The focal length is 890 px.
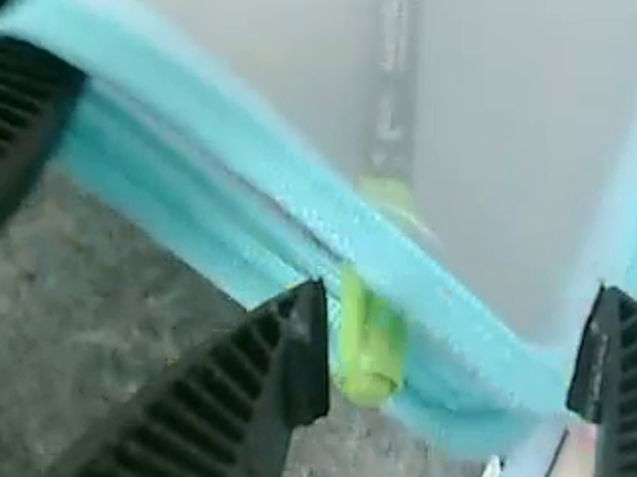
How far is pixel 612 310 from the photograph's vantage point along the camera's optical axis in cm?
12.1

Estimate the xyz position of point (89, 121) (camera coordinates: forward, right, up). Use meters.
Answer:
(0.166, -0.041, 0.021)

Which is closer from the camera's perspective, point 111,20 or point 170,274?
point 111,20

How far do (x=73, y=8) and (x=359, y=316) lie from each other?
2.70 inches

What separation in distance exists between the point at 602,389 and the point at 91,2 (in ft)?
0.331

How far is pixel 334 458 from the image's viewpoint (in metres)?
0.238

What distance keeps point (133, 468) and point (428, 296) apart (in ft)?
0.208

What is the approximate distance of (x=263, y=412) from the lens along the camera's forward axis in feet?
0.352

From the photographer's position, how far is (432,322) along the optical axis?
0.481 feet

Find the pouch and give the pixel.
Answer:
[547, 52]

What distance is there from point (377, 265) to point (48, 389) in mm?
127

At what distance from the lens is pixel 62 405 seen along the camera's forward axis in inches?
9.39

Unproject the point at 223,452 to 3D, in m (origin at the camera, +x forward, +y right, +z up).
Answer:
(0.100, -0.010, -0.023)

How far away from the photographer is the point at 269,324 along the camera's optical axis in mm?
121

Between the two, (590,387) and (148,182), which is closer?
(590,387)

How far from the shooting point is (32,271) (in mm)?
243

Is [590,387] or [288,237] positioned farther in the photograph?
[288,237]

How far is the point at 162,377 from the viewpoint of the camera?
109 millimetres
